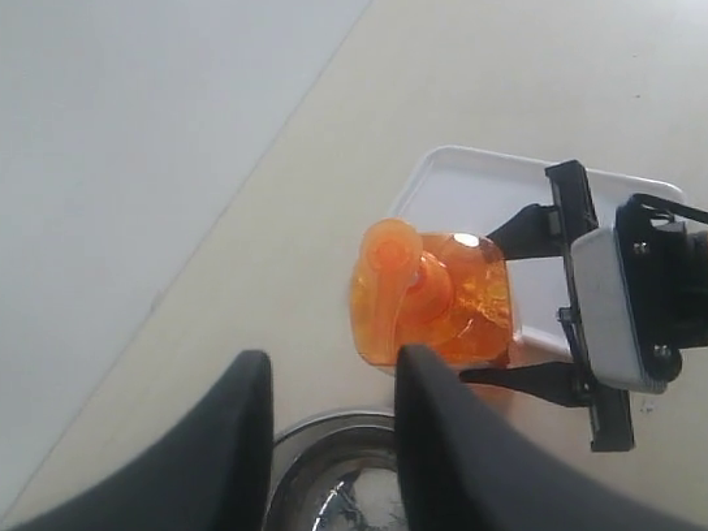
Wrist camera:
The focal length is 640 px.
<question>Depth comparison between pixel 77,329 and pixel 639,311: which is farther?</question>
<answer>Pixel 77,329 is more distant.</answer>
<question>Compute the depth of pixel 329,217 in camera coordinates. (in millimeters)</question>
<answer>Maybe 650mm.</answer>
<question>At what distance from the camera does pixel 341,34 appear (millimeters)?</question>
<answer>It's 790mm away.</answer>
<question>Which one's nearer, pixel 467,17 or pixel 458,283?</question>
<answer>Pixel 458,283 is nearer the lens.</answer>
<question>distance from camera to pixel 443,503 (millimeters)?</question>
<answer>Pixel 443,503 sits about 78mm away.</answer>
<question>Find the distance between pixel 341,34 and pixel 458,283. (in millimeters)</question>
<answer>Roughly 530mm.</answer>
